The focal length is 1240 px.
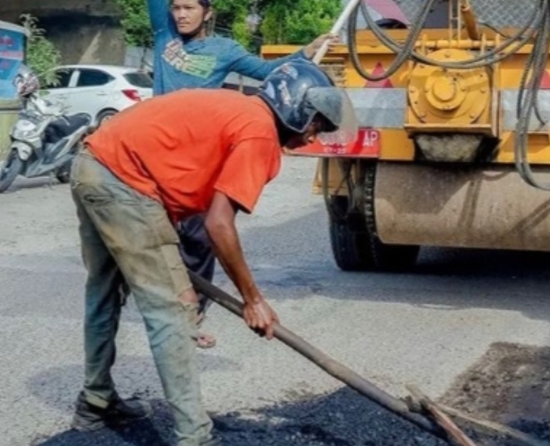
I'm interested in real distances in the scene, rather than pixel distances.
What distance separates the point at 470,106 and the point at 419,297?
1610 millimetres

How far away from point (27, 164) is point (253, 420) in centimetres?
929

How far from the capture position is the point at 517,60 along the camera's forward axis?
699 cm

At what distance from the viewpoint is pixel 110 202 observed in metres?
4.22

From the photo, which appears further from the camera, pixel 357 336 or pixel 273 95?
pixel 357 336

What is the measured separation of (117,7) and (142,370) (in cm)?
1799

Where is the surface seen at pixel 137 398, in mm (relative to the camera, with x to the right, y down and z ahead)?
(-585, 748, 5300)

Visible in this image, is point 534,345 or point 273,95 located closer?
point 273,95

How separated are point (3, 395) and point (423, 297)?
3.37 metres

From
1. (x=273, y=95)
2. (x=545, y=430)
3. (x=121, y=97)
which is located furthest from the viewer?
(x=121, y=97)

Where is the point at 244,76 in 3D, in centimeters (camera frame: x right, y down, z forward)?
(-16, -77, 653)

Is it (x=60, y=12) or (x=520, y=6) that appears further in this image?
(x=60, y=12)

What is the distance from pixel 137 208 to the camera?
421 centimetres

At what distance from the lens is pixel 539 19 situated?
264 inches

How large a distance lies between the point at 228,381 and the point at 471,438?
1416mm

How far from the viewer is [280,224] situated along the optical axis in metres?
11.8

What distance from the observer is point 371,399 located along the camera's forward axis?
4.28 m

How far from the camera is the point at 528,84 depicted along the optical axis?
6796mm

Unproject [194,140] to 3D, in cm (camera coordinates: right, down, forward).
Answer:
(-27, -28, 412)

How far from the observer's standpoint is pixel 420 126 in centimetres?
693

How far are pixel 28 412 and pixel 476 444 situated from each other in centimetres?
186

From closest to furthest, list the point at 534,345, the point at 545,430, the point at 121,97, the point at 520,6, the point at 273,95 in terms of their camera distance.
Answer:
the point at 273,95
the point at 545,430
the point at 534,345
the point at 520,6
the point at 121,97

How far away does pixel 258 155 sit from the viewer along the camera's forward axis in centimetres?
399
